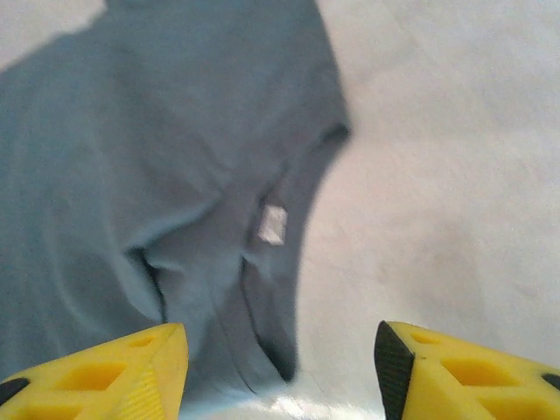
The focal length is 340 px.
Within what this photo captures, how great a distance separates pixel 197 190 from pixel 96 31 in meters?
0.248

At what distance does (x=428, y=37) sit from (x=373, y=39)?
3.8 cm

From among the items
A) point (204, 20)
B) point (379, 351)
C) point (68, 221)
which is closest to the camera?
point (379, 351)

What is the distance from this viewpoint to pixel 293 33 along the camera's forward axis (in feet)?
0.916

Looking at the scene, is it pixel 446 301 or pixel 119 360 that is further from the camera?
pixel 446 301

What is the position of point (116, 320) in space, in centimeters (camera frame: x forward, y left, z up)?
(32.1, 14.9, -10.3)

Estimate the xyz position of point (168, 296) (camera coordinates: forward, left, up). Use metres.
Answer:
(0.297, 0.093, -0.074)

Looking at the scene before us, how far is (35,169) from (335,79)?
1.182 ft

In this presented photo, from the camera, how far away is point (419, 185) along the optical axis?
0.229 m

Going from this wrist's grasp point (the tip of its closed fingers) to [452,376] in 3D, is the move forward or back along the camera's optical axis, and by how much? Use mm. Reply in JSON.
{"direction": "back", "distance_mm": 23}

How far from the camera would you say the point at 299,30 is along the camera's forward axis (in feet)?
0.909

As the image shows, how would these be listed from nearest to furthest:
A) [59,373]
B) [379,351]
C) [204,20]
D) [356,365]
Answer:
1. [59,373]
2. [379,351]
3. [356,365]
4. [204,20]

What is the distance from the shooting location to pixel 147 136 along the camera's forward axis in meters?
0.327

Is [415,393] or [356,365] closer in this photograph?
[415,393]

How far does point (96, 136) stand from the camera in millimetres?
364

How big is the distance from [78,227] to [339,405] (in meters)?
0.297

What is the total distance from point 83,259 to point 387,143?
30.7cm

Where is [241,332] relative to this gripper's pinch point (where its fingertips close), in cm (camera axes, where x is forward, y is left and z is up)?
(18.3, 2.9, -6.3)

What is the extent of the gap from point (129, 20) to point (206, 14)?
10.6cm

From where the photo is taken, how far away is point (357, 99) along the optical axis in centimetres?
25.2

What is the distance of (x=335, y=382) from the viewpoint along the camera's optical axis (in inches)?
9.55

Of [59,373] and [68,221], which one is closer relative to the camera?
[59,373]

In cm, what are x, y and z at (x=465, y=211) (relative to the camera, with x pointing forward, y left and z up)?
(21.6, -12.0, 0.0)

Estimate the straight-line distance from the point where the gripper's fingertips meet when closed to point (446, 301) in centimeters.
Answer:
16.5

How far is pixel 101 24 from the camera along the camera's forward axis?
38.8 cm

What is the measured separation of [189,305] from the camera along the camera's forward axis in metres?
0.294

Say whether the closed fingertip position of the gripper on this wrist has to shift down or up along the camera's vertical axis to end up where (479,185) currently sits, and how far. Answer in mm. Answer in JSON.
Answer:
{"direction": "up", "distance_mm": 51}
